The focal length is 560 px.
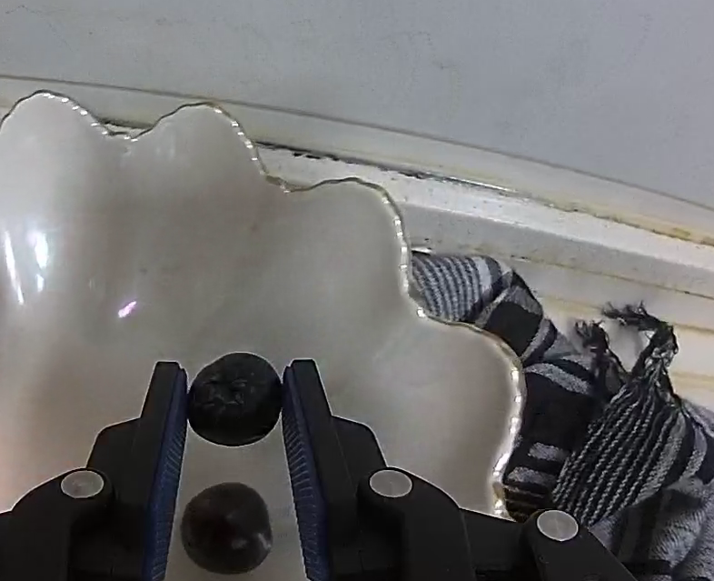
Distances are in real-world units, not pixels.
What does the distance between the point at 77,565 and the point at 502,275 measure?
0.18m

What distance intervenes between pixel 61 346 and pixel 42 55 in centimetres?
11.4

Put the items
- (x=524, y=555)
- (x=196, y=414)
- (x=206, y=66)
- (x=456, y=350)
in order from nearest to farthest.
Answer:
1. (x=524, y=555)
2. (x=196, y=414)
3. (x=456, y=350)
4. (x=206, y=66)

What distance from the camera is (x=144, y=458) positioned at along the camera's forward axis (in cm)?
8.5

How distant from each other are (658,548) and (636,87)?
15.1 cm

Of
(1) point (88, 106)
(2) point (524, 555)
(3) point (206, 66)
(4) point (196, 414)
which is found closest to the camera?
(2) point (524, 555)

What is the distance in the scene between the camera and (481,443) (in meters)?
0.14

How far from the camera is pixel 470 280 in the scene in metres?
0.21

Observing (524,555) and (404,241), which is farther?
(404,241)

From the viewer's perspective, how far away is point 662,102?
162 millimetres

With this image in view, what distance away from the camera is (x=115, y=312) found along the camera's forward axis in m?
0.19

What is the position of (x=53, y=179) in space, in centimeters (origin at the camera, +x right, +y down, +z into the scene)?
(-10.7, -3.8, 17.5)

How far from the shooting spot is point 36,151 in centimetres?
17.0

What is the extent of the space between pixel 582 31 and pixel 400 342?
0.357 ft

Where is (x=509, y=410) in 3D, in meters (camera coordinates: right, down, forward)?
(0.040, 0.031, 0.140)

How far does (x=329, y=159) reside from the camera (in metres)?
0.21

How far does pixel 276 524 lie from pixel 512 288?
4.74 inches

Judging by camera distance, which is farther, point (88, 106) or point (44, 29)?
point (88, 106)

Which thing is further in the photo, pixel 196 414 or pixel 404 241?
pixel 404 241

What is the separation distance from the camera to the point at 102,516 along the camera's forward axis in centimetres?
7.1

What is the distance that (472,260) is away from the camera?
0.22 metres

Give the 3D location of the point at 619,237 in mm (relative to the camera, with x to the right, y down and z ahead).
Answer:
(108, -18, 209)

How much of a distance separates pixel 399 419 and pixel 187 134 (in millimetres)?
114
